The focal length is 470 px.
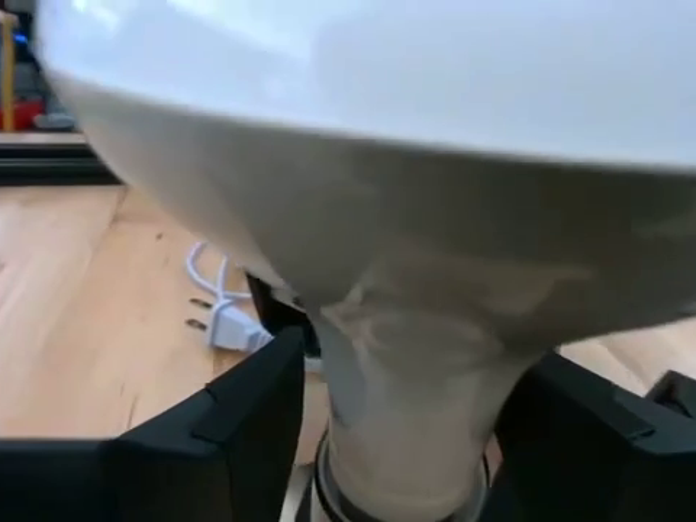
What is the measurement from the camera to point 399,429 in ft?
0.244

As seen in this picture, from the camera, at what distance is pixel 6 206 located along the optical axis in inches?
15.68

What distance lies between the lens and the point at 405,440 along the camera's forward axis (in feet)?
0.249

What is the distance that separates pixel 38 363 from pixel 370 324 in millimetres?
245

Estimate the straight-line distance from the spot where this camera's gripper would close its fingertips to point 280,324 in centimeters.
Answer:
11.0

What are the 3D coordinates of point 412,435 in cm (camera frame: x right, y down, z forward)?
(1.0, 2.8, 7.5)

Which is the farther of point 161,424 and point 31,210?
point 31,210

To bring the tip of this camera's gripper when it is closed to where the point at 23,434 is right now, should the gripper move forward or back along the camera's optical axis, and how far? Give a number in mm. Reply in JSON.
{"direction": "forward", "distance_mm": 92}

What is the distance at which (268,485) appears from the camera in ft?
0.238

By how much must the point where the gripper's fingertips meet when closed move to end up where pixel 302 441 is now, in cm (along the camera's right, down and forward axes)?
(-3.2, 5.9, 9.7)

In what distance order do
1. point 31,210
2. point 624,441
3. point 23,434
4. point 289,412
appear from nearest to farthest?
1. point 624,441
2. point 289,412
3. point 23,434
4. point 31,210

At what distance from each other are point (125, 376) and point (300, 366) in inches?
7.05

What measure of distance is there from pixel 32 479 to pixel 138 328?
25.3cm

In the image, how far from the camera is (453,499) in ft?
0.295

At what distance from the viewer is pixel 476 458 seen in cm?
8.6

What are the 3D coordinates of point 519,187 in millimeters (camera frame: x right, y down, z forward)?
(15, -7, 42)

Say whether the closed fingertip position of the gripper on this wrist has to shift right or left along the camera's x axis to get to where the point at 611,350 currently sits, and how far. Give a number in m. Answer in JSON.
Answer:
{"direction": "right", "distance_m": 0.143}

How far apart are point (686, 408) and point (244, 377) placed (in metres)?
0.125

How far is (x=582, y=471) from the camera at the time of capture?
67mm

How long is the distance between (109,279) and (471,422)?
0.969 ft

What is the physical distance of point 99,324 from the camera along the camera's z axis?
0.270 metres

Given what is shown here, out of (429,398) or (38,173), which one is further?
(38,173)

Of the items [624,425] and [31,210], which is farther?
[31,210]

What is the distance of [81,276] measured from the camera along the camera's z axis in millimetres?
312

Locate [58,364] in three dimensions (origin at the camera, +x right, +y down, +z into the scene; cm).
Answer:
(-14.7, 5.3, 23.9)

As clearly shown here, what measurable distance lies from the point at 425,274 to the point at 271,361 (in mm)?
42

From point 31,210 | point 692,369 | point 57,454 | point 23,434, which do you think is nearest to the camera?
point 57,454
